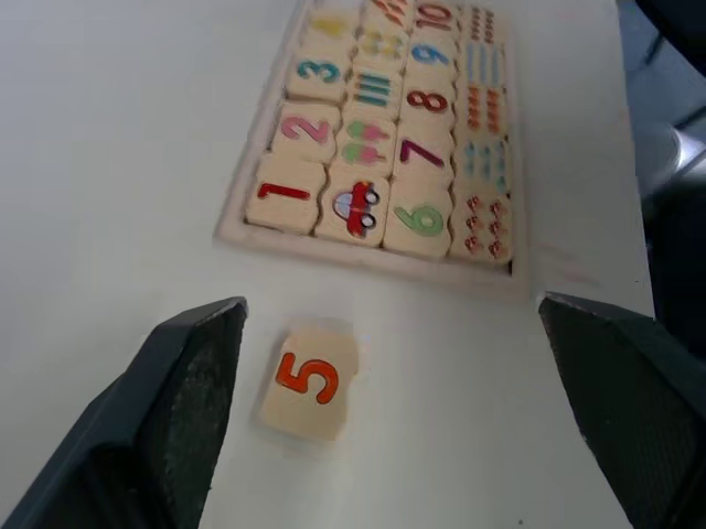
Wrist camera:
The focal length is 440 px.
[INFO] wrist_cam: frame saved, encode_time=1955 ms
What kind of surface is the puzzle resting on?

The puzzle is resting on a plain white tabletop.

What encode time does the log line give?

The log line gives an encode time of 1955 ms.

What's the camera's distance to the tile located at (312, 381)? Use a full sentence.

The distance between the lens and the tile located at (312, 381) is 15.0 cm.

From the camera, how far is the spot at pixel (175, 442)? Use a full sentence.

The spot at pixel (175, 442) has a depth from the camera of 6.3 cm.

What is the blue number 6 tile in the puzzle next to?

The number 6 is green, not blue, and it sits between the tile with a car and a tile with small red pictures.

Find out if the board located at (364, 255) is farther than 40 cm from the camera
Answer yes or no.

no

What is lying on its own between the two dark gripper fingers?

It is a wooden tile with a red number 5 on it.

